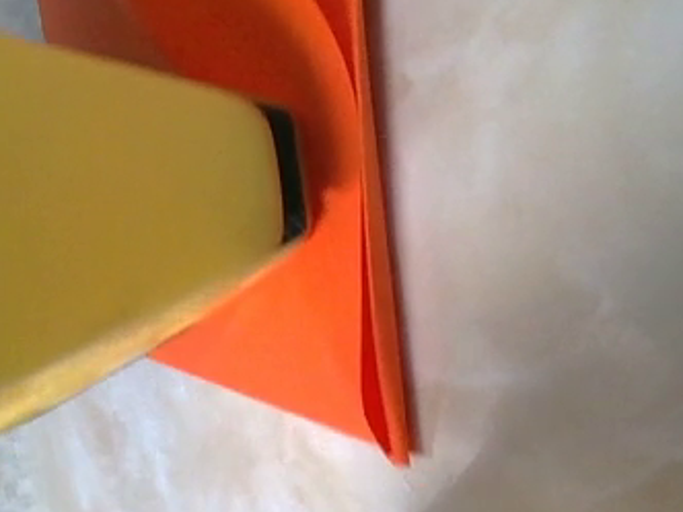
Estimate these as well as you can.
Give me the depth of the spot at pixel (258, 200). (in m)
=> About 0.076 metres.
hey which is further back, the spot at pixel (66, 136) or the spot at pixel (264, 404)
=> The spot at pixel (264, 404) is more distant.
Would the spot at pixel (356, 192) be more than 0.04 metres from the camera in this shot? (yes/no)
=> yes
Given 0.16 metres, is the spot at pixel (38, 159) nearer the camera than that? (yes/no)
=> yes
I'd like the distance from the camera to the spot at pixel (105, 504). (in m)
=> Somewhere near 0.183 metres.
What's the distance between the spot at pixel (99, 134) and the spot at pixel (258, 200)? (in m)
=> Roughly 0.015 metres in a straight line.
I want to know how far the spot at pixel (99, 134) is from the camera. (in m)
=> The depth is 0.069 metres.
